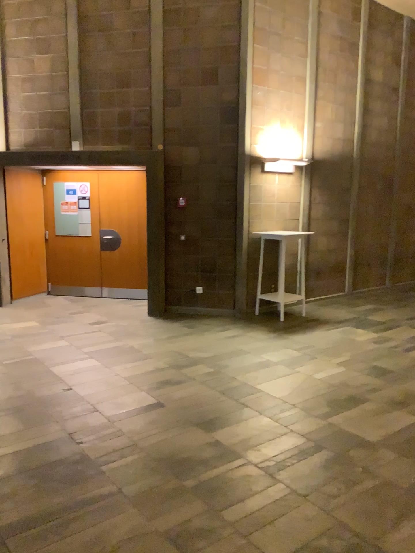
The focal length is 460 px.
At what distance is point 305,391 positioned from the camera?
149 inches

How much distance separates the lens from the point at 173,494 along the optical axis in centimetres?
241

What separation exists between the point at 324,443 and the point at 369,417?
56 cm

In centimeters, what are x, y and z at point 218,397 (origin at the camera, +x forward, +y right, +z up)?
(364, 9, -101)

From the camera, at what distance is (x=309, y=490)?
2.47 metres

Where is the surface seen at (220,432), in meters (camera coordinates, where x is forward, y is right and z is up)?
(3.09, 0.09, -1.09)

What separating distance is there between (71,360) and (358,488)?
9.53 feet

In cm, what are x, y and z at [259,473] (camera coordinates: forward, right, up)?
(262, 30, -116)

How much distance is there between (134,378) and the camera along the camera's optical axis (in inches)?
158

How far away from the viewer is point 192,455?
9.14ft

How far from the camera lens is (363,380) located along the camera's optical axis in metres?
4.02

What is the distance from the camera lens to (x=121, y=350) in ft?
15.7

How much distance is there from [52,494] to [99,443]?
54 centimetres

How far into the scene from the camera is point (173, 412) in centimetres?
337

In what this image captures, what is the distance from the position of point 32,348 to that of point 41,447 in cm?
214

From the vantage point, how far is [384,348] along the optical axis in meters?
4.86
